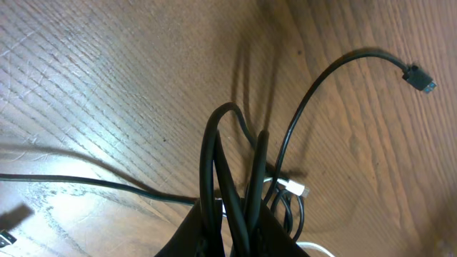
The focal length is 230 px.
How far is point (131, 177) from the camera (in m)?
0.190
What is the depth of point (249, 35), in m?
0.173
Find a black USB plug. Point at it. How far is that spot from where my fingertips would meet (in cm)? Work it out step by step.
Where the fingertips would meet: pixel (228, 210), depth ≈ 9.5 cm
Black USB plug: pixel (416, 77), depth ≈ 22.8 cm
Forward = object depth − fingertip depth = 22.8 − 9.5 = 13.3 cm
Right of the fingertips ≈ 18.7 cm
Down from the fingertips ≈ -8.5 cm
Straight-line distance = √(forward² + right² + down²) = √(13.3² + 18.7² + (-8.5)²) = 24.5 cm
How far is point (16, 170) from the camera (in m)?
0.165
